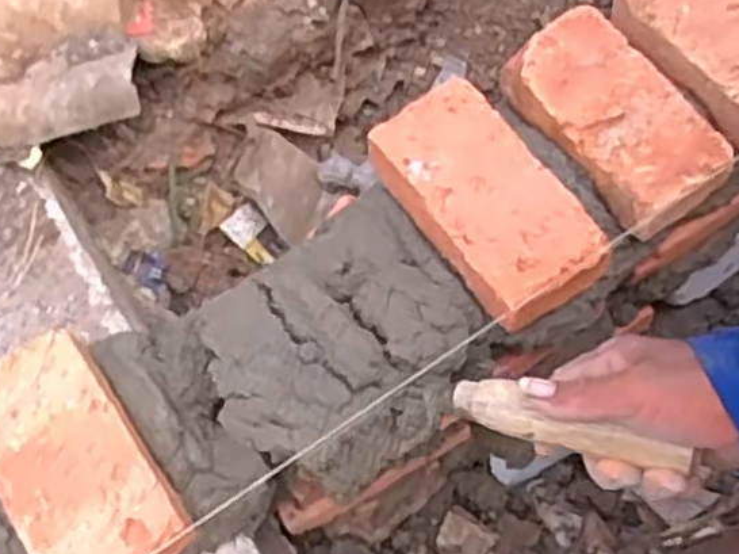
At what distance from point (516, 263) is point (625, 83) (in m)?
0.15

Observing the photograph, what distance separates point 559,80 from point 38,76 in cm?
39.2

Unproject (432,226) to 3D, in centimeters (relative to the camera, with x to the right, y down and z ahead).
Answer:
(4.1, -3.2, 59.6)

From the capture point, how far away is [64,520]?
20.89 inches

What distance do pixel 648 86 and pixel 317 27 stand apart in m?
0.33

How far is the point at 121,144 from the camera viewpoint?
2.775 ft

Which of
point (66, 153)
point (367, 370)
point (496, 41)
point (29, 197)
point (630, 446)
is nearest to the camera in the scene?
point (630, 446)

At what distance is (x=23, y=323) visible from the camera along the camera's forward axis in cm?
67.5

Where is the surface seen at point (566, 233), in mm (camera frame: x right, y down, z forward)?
(123, -27, 573)

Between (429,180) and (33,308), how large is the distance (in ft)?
0.99

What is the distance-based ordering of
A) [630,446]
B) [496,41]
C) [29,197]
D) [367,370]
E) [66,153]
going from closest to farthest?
[630,446], [367,370], [29,197], [66,153], [496,41]

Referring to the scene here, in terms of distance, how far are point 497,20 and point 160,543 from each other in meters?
0.63

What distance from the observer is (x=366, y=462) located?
556 mm

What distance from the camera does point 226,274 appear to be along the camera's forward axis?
86.0 centimetres

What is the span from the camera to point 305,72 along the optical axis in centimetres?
87.0

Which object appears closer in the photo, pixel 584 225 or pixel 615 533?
pixel 584 225

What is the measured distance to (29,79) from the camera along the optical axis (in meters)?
0.72

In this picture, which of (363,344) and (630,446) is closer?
(630,446)

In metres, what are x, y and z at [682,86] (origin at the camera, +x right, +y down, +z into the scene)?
(0.219, -0.133, 0.644)

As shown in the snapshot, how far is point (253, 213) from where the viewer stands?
2.901ft

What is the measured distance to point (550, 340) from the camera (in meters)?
0.62

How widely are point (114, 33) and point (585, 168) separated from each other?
0.40 metres

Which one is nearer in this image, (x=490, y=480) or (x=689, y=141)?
(x=689, y=141)
